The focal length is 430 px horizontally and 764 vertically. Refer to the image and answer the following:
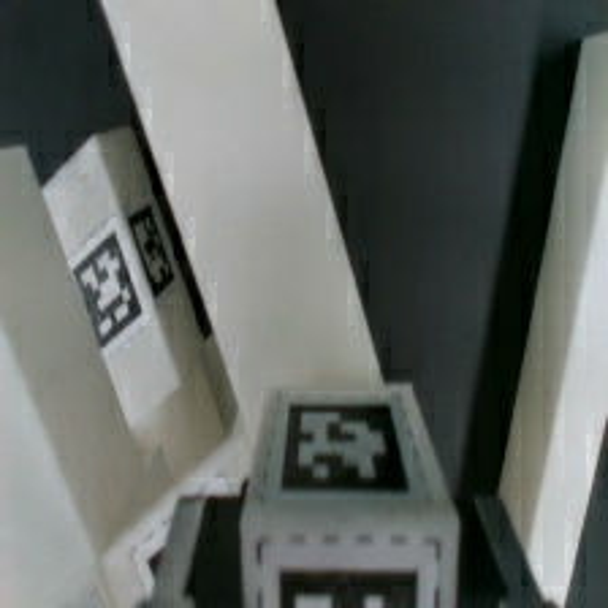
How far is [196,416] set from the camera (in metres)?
0.171

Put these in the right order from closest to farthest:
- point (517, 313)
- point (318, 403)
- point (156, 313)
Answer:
point (318, 403) → point (156, 313) → point (517, 313)

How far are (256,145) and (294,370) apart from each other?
0.093 feet

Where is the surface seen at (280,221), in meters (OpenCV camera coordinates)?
(-0.006, -0.009, 0.090)

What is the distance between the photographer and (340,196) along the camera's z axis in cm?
19.0

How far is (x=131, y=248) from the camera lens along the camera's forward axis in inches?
6.45

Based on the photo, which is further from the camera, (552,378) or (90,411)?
(552,378)

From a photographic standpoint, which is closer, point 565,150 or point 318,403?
point 318,403

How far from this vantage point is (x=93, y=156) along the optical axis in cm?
15.7

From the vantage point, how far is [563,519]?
17.6 cm

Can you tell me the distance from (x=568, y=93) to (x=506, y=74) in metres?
0.028

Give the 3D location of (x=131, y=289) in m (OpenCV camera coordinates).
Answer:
(-0.068, -0.002, 0.164)

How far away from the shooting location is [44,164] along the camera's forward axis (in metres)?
0.188

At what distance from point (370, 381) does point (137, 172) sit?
0.129 meters

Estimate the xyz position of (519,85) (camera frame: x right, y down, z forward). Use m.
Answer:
(0.090, -0.051, 0.183)

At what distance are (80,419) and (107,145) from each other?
78 mm

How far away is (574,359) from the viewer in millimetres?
168

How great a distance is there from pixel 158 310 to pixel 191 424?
0.092ft

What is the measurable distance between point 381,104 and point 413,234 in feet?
0.116

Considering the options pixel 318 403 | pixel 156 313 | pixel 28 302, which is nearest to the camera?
pixel 318 403

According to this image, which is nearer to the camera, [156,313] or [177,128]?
[177,128]

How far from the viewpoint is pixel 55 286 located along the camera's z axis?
0.376 feet

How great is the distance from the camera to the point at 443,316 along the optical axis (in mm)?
197
